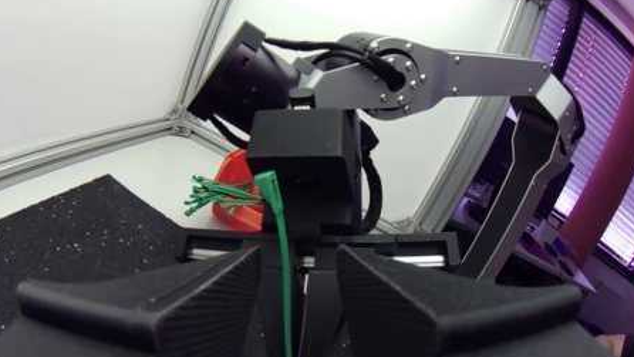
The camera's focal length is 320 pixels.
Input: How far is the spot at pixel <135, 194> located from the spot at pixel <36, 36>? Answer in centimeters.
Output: Approx. 34.3cm
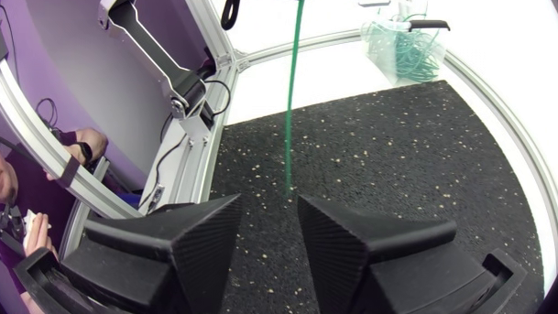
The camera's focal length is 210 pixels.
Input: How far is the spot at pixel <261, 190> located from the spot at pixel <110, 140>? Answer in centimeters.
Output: Approx. 132.3cm
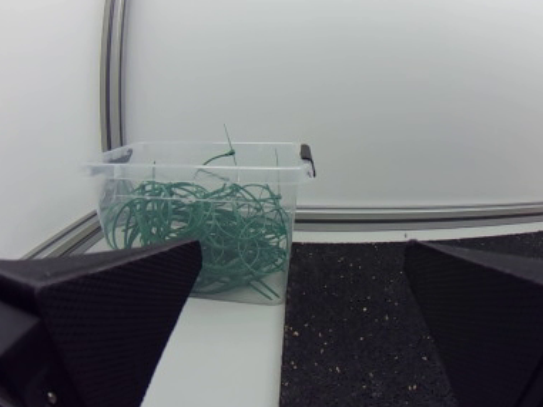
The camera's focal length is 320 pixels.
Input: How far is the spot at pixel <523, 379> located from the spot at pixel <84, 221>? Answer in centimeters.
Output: Approx. 62.7cm
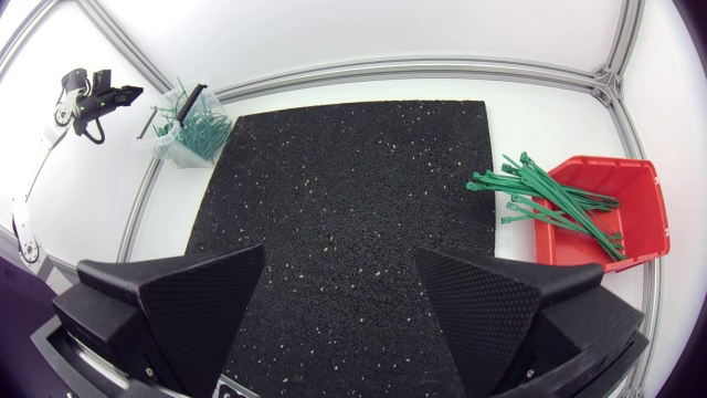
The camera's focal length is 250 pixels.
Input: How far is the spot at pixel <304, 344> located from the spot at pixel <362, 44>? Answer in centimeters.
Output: Approx. 60.0cm
